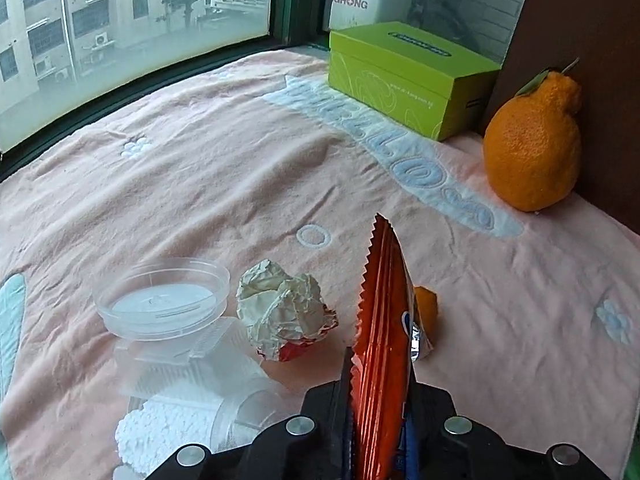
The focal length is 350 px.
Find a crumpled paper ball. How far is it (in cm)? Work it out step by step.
Position in the image: (285, 310)
Edge pixels: (257, 264), (303, 348)
Apparent span = √((303 − 257)² + (348 − 264)²) = 96 px
Real span ≈ 5.2 cm
Depth = focal length × real span / apparent span = 350 × 5.2 / 96 = 19.0 cm
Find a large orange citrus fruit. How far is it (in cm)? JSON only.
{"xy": [535, 149], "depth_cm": 28.9}
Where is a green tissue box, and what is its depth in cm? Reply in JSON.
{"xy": [409, 73], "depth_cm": 36.6}
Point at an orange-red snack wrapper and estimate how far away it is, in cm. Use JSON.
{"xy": [382, 340], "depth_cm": 8.9}
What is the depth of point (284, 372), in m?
0.212
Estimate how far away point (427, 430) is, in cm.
8.0
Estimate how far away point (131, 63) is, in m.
0.401
